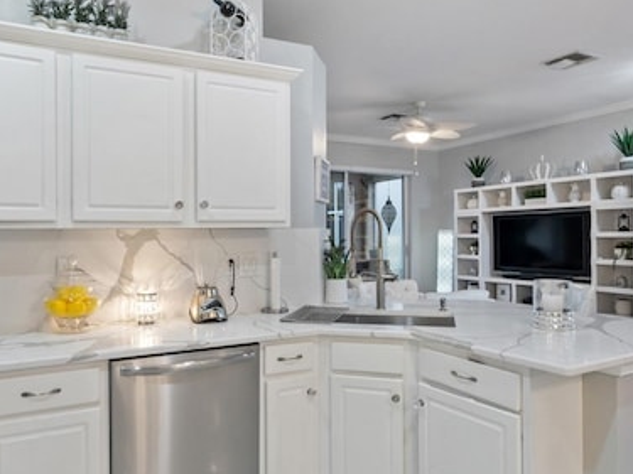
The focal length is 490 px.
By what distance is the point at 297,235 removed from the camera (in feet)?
9.50

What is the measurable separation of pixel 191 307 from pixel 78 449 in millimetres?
842

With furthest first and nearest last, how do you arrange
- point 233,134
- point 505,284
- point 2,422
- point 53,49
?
point 505,284, point 233,134, point 53,49, point 2,422

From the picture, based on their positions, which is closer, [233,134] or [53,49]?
[53,49]

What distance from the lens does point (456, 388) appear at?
78.9 inches

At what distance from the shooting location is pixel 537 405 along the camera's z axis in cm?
175

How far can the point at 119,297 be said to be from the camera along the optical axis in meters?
2.35

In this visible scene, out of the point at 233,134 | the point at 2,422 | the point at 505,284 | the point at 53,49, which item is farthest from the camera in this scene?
the point at 505,284

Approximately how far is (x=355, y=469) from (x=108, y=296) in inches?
55.7

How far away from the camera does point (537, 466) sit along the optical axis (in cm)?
175

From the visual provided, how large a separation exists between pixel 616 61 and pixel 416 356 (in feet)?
11.8

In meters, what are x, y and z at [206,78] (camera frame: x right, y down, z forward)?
(-0.53, -0.75, 2.31)

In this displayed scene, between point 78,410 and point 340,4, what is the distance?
108 inches

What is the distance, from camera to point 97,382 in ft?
5.86

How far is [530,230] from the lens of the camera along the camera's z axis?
6382 mm

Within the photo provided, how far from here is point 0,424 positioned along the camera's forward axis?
1.62 metres

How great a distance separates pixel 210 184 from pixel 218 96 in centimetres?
42

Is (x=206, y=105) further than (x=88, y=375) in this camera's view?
Yes

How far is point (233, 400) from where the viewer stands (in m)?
2.05

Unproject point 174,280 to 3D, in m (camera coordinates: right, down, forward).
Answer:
(-0.74, 0.23, 2.51)

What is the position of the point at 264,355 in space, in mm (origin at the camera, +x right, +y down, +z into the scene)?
(-238, 522, 2156)

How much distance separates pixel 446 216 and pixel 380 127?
6.74 ft
